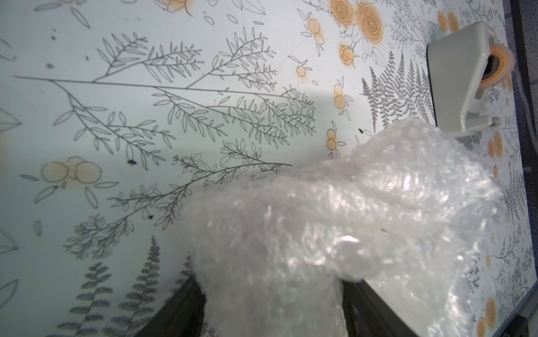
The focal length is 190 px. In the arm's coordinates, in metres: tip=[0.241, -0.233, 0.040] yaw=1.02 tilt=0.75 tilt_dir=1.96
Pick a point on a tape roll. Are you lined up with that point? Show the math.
Tape roll: at (494, 69)
Spot straight below the gripper: (253, 259)
Offset right in the picture: about 0.261 m
Offset up in the picture: about 0.164 m
Picture right, in the arm's axes = (cos(yaw), sin(yaw)) = (cos(1.02), sin(1.02)) = (0.523, 0.852)
Picture up, in the arm's axes = (-sin(yaw), cos(yaw)) = (-0.852, 0.523)
Move = offset right * picture right + offset up * picture up = 0.261 * (0.523, 0.852) + 0.164 * (-0.852, 0.523) = (-0.003, 0.308) m
New position = tip + move = (0.241, -0.233) + (-0.003, 0.308) = (0.238, 0.075) m
Distance to move = sqrt((-0.003)^2 + 0.308^2) = 0.308 m
Lined up (within 0.02 m)? 0.308 >= 0.02, so no
